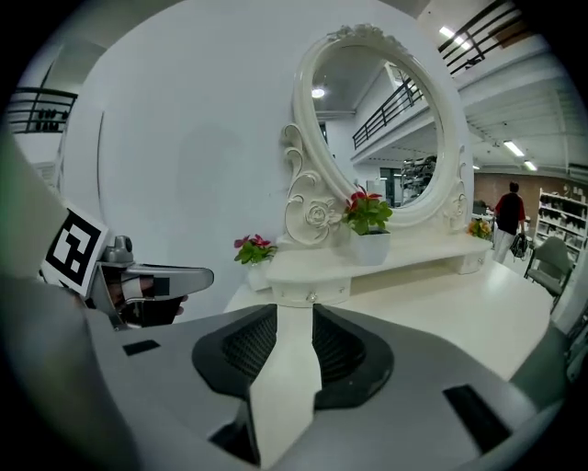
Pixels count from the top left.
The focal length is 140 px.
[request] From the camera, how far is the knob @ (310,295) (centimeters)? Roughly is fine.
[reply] Roughly 27 centimeters.
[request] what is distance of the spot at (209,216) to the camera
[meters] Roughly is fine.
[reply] Close to 0.38 meters.
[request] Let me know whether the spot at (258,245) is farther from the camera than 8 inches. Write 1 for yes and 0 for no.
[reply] 1
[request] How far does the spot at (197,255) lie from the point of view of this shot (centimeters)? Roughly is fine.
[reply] I'd say 40 centimeters.
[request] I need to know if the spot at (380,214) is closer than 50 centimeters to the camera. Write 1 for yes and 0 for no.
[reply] 1
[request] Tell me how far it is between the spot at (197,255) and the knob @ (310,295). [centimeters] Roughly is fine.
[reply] Around 38 centimeters.
